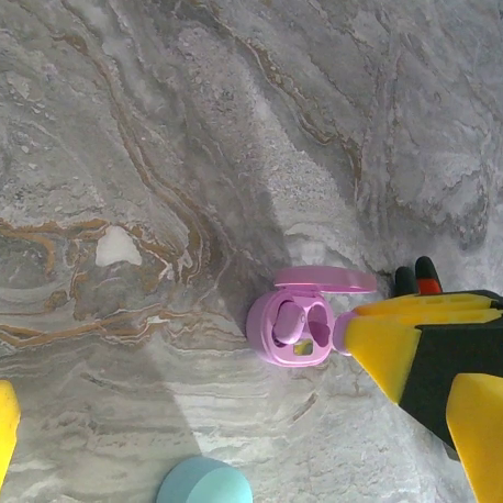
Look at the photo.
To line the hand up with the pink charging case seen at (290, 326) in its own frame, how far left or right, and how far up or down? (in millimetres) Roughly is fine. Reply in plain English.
Move the gripper 31 mm to the right and 61 mm down.

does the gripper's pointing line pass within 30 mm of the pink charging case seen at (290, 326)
no

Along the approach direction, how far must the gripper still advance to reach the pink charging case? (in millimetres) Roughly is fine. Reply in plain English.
Around 109 mm to go.

